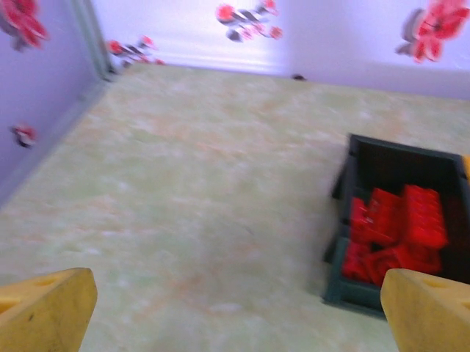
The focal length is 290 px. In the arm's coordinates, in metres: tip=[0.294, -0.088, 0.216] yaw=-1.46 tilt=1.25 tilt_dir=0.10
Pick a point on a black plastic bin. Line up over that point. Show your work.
Black plastic bin: pixel (385, 165)
Going straight down, the gripper lands: below the image
Offset right in the image ≈ 0.173 m
Offset up in the image ≈ 0.190 m
Image right, in the arm's axes = (cos(yaw), sin(yaw)) = (cos(-1.46), sin(-1.46)) = (0.111, -0.994)
Image up, in the arm's axes = (-sin(yaw), cos(yaw)) = (0.994, 0.111)
Move = offset right · image right + offset up · image up = 0.173 · (0.111, -0.994) + 0.190 · (0.994, 0.111) = (0.208, -0.151) m
New position = tip + move = (0.294, -0.088) + (0.208, -0.151) = (0.502, -0.239) m
Length of the move = √(0.208² + (-0.151)²) = 0.257 m
Already lined up (within 0.02 m)? 0.257 ≥ 0.02, so no
